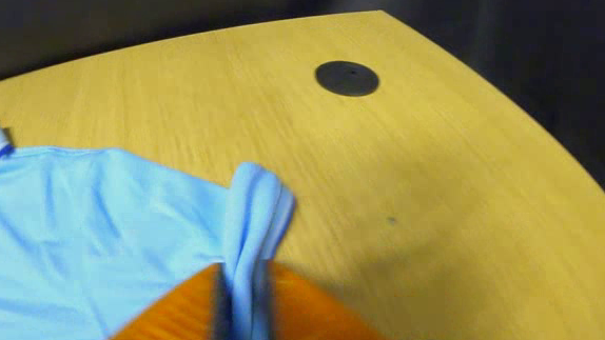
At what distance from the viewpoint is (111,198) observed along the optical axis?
0.516 feet

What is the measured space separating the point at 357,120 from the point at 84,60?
0.819 ft

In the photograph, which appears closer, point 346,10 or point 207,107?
point 207,107

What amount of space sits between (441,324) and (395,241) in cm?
5.3

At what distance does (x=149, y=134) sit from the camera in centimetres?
19.1

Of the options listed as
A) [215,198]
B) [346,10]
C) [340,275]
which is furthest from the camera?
[346,10]

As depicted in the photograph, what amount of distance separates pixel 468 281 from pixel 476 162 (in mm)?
88

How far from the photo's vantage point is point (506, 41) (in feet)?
1.577

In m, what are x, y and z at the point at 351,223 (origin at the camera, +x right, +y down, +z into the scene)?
(0.024, 0.030, 0.161)

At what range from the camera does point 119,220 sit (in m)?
0.150

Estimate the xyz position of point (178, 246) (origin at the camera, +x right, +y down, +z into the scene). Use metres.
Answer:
(-0.056, 0.042, 0.146)

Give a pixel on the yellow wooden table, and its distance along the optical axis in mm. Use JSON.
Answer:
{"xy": [464, 184], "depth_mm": 182}

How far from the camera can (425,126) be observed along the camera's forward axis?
0.703ft

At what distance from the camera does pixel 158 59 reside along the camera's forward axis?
0.826 ft

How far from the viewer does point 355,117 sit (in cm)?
21.5

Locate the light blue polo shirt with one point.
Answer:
[21,246]

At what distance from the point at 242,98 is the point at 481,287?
0.196 metres

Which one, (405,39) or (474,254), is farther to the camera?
(405,39)

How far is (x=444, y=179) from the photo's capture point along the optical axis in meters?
0.184
